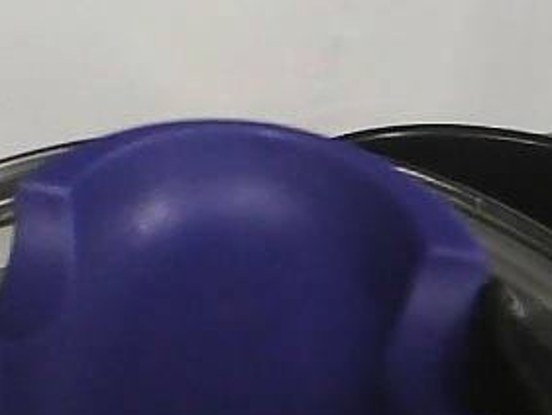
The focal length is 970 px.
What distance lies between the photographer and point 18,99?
483 millimetres

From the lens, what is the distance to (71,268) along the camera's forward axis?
4.37 inches

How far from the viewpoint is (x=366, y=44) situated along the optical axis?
567 millimetres

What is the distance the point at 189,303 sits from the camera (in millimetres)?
115

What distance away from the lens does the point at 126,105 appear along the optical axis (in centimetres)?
51.5

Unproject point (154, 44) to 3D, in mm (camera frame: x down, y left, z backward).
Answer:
(-86, 64, -503)

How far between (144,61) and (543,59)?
278mm

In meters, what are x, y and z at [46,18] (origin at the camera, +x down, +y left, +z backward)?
(-0.093, 0.114, -0.468)

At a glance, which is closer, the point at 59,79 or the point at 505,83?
the point at 59,79

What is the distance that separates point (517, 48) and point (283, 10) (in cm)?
17.6

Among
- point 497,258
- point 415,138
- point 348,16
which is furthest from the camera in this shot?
point 348,16

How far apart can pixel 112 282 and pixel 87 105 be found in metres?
0.40

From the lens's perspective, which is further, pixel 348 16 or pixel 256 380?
pixel 348 16

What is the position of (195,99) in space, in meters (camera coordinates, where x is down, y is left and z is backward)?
(-0.059, 0.045, -0.532)

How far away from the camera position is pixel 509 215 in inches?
7.51

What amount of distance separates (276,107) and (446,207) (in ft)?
1.46

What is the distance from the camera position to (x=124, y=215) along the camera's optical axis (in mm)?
118

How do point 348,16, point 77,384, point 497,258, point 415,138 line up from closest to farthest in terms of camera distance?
1. point 77,384
2. point 497,258
3. point 415,138
4. point 348,16

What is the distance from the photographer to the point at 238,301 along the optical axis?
11.6cm

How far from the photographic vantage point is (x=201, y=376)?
0.363 feet

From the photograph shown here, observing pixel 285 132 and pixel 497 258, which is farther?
pixel 497 258

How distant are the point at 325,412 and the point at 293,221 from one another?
2.4cm
